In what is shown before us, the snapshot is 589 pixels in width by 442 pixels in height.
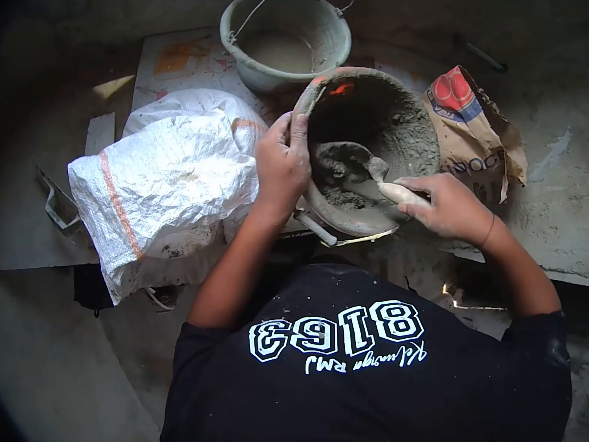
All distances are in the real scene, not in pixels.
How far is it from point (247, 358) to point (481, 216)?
0.32 meters

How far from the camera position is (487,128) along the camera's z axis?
36.2 cm

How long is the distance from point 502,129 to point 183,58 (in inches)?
33.03

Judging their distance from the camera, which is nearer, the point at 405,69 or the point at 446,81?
the point at 446,81

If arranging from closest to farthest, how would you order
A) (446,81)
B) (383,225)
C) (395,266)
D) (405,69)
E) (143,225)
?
(143,225) < (383,225) < (446,81) < (405,69) < (395,266)

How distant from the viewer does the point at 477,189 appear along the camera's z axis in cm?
67.9

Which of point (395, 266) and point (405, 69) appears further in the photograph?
point (395, 266)

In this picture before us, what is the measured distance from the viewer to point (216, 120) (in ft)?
1.12

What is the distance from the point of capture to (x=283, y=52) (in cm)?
44.2

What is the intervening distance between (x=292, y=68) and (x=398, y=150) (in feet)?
0.97

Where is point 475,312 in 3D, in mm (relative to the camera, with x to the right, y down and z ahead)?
(1494, 790, 1508)

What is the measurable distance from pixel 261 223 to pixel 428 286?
185.9 cm

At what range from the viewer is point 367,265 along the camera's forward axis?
1.56 m

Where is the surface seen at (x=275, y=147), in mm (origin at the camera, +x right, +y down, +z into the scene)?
(-25, -94, 299)

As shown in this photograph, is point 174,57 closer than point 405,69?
Yes

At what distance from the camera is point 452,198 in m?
0.24

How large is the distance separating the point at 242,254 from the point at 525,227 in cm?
93.7

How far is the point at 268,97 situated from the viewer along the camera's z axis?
1.547 feet

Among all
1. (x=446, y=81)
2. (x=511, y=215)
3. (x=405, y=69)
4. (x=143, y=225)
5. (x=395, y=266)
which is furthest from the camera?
(x=395, y=266)

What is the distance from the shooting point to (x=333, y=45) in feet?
1.27

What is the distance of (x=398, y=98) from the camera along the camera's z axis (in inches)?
15.25

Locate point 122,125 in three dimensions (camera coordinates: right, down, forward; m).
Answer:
(-0.392, -0.206, 0.407)

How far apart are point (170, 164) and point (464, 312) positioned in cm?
216.5
